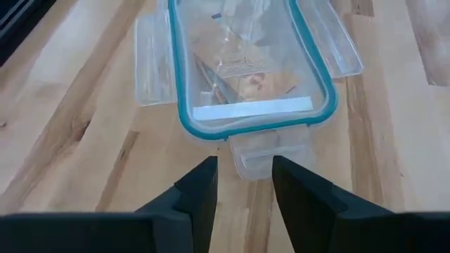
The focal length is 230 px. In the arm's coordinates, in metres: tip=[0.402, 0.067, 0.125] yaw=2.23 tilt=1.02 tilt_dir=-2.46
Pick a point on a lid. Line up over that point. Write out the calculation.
Lid: at (249, 70)
Where the gripper would land: (245, 227)
Offset right in the picture ≈ 0.012 m
Offset up in the picture ≈ 0.161 m
Picture right, in the arm's axes = (cos(yaw), sin(yaw)) = (cos(2.23), sin(2.23)) = (-0.612, 0.790)
Picture up, in the arm's axes = (-sin(yaw), cos(yaw)) = (-0.790, -0.612)
Move = offset right · picture right + offset up · picture up = 0.012 · (-0.612, 0.790) + 0.161 · (-0.790, -0.612) = (-0.135, -0.089) m
Goal = tip + move = (0.402, 0.067) + (-0.135, -0.089) = (0.267, -0.022) m
Distance to move = √((-0.135)² + (-0.089)²) = 0.162 m
Lined up already (within 0.02 m)? 0.162 ≥ 0.02, so no
